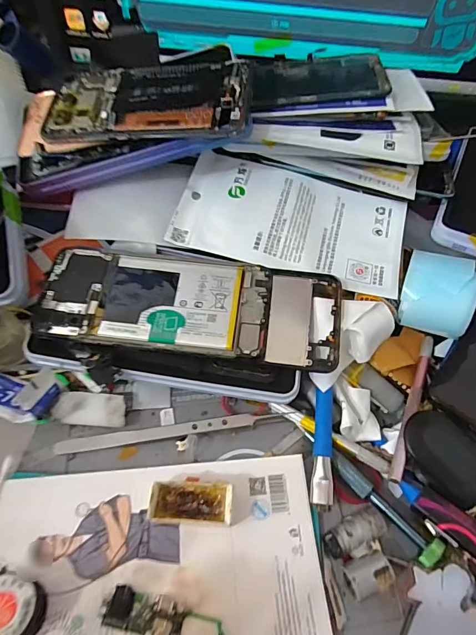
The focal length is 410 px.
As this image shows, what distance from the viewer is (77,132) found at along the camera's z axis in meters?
0.32

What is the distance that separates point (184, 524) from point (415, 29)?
0.43m

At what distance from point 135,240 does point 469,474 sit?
275 mm

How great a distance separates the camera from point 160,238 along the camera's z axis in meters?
0.32

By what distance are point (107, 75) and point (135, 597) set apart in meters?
0.37

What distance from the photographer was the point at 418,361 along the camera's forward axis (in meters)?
0.30

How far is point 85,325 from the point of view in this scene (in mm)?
279

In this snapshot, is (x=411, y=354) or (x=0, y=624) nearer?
(x=0, y=624)

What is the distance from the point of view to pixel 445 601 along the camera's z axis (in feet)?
0.74

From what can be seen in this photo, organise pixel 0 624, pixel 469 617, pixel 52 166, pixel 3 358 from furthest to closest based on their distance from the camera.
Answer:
pixel 52 166 → pixel 3 358 → pixel 469 617 → pixel 0 624

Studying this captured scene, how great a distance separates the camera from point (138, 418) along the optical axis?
28.3 cm

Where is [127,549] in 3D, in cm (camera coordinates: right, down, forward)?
(-6.3, 13.2, 23.2)

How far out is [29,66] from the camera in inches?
15.02

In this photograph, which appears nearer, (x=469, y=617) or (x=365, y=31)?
(x=469, y=617)

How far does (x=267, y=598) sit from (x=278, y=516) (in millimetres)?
41

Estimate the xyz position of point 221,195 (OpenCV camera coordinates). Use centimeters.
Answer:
(-1.3, -10.0, 33.3)

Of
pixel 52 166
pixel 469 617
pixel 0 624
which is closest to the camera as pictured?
pixel 0 624

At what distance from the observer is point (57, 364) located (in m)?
0.28

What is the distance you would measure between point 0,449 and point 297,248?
0.811 feet

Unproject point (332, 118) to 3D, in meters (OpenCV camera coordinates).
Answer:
(0.075, -0.158, 0.323)

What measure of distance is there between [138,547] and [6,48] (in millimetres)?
426

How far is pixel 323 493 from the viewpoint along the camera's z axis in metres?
0.25

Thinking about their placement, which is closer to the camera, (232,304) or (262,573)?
(262,573)
